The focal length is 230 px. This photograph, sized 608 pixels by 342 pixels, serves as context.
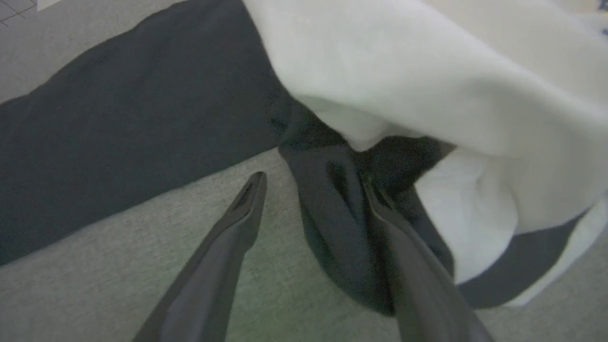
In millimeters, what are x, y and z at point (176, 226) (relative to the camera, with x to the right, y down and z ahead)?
(-62, 31, 113)

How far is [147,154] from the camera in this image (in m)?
0.12

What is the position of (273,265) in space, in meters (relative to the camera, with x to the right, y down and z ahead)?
(-0.014, 0.047, 0.107)

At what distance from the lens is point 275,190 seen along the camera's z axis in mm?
114

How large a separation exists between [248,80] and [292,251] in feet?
0.32

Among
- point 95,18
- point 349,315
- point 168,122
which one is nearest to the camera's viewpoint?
point 349,315

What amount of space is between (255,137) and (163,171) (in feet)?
0.17

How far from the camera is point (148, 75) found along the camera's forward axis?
0.457 feet

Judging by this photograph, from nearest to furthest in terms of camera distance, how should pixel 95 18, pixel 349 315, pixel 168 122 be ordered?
pixel 349 315
pixel 168 122
pixel 95 18

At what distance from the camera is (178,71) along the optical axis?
140mm

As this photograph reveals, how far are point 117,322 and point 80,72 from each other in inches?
5.89

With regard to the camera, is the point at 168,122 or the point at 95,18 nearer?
the point at 168,122

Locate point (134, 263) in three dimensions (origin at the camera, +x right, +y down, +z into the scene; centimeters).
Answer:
(-8.1, 4.9, 10.9)

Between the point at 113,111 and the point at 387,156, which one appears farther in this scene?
the point at 113,111

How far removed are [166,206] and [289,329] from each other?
0.270ft

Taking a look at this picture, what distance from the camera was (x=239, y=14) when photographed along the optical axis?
146 mm

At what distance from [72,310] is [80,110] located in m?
0.11

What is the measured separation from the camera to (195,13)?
0.15 m

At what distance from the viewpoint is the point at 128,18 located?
0.16 meters

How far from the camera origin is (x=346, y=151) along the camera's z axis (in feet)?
0.35

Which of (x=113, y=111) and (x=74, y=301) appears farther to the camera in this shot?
(x=113, y=111)

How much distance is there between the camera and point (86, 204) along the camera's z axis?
0.379ft

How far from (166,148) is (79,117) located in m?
0.07
